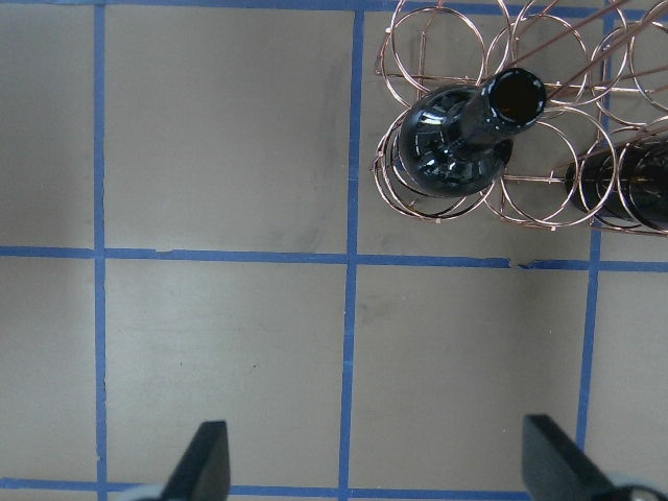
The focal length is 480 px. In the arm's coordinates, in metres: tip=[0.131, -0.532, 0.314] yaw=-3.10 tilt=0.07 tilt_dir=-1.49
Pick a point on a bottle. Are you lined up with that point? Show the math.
Bottle: at (455, 133)
Going straight down, the gripper lands at: (350, 301)
Error right in the picture ≈ 0.054 m
Error up in the picture ≈ 0.119 m
Picture right, in the arm's axes = (cos(yaw), sin(yaw)) = (cos(-3.10), sin(-3.10)) = (-0.999, -0.042)
Picture up, in the arm's axes = (-sin(yaw), cos(yaw)) = (0.042, -0.999)
Move = error right × picture right + error up × picture up = 0.054 × (-0.999, -0.042) + 0.119 × (0.042, -0.999) = (-0.049, -0.121) m
Target = tip + move = (0.131, -0.532) + (-0.049, -0.121) = (0.082, -0.653) m
Length of the move = √((-0.049)² + (-0.121)²) = 0.131 m
Lined up (within 0.02 m)? 0.131 ≥ 0.02, so no
